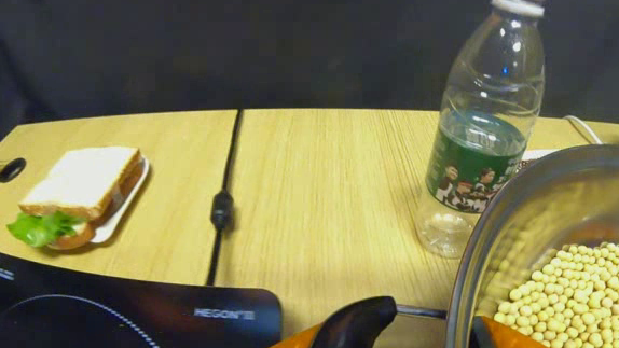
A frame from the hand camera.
What's the depth to the spot at pixel (532, 274)?
16.3 centimetres

how far apart the spot at pixel (602, 10) and the spot at pixel (200, 340)
65.4 centimetres

Report the depth value at the spot at pixel (174, 18).
41.6 centimetres

Check whether the distance from the camera to the spot at pixel (589, 42) is below 15 centimetres. Answer yes or no.
no

Tell me the distance between the camera and the spot at pixel (463, 330).
9.5 centimetres

From the camera, how far is the spot at pixel (602, 10)?
32.8 centimetres

Tell me the distance from the viewpoint to the spot at pixel (379, 144).
41.1 centimetres

